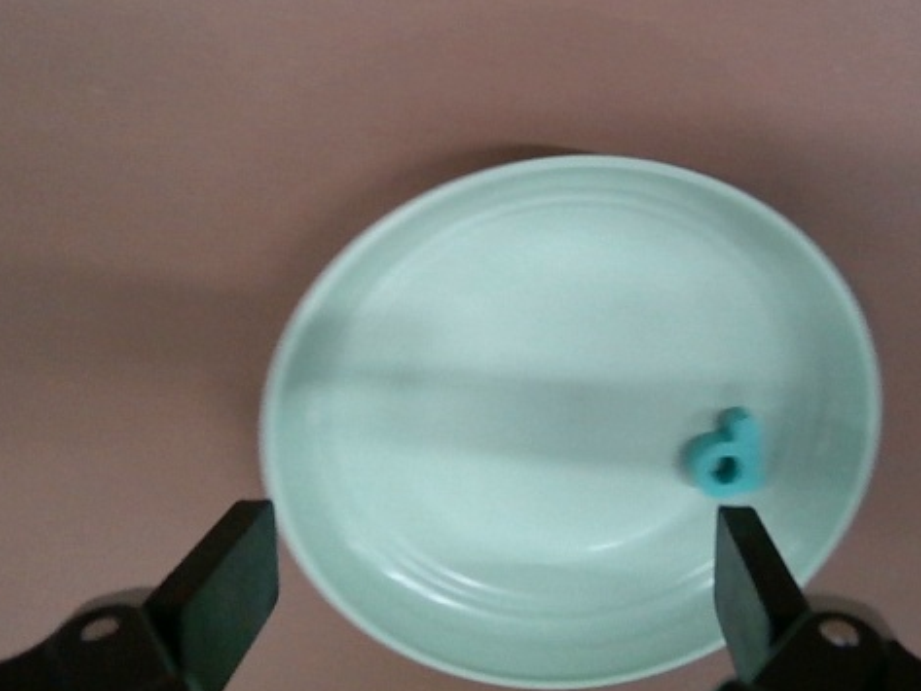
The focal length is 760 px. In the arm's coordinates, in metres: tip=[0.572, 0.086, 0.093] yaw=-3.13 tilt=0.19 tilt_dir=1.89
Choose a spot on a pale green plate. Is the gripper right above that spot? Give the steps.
Pale green plate: pixel (501, 366)
Going straight down, the gripper lands at: (499, 344)
Gap right in the image ≈ 0.000 m
Gap up in the image ≈ -0.008 m
Image right, in the arm's axes = (cos(yaw), sin(yaw)) = (cos(-3.13), sin(-3.13)) = (-1.000, -0.012)
Image up, in the arm's axes = (-sin(yaw), cos(yaw)) = (0.012, -1.000)
Move = gap right × image right + gap up × image up = 0.000 × (-1.000, -0.012) + (-0.008) × (0.012, -1.000) = (0.000, 0.008) m
Goal = tip + move = (0.572, 0.086) + (0.000, 0.008) = (0.572, 0.094) m
Distance to move = √(0.000² + 0.008²) = 0.008 m
Lined up (within 0.02 m)? 0.008 < 0.02, so yes
